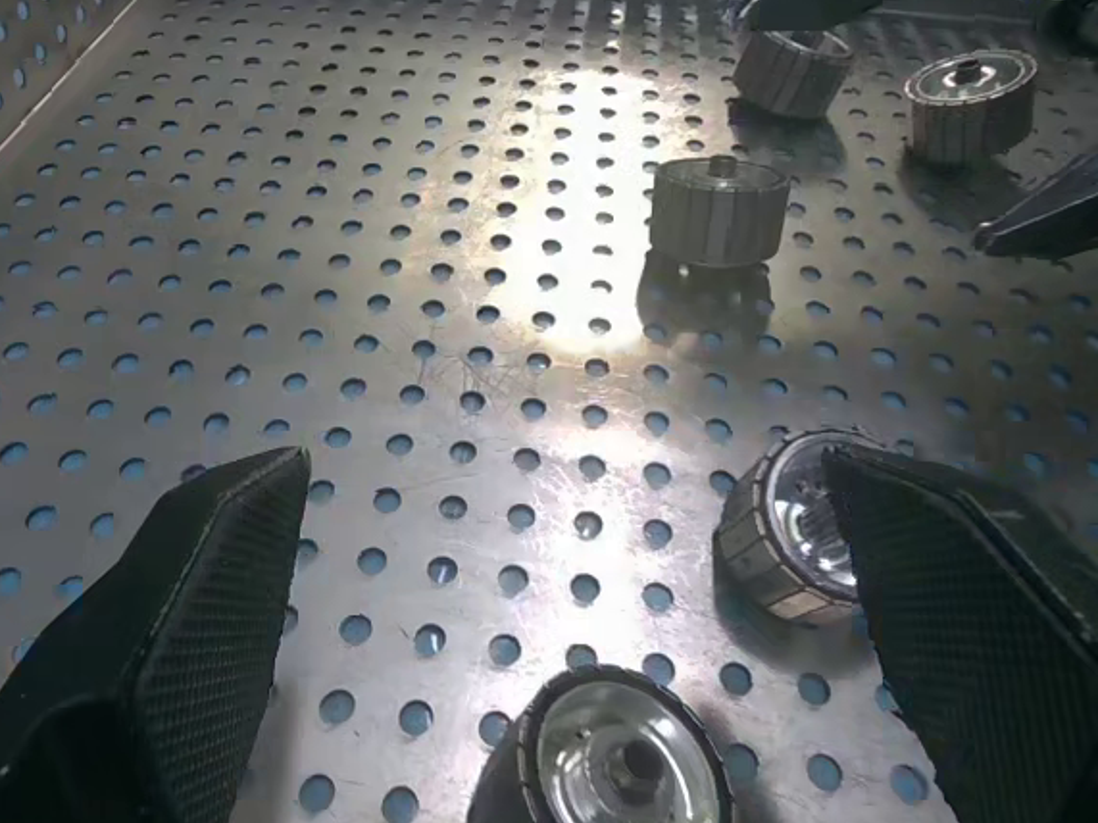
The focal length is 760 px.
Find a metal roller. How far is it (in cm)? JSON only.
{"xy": [720, 206], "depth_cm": 19.5}
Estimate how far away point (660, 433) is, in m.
0.182
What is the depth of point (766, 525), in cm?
14.3
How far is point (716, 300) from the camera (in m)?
0.211
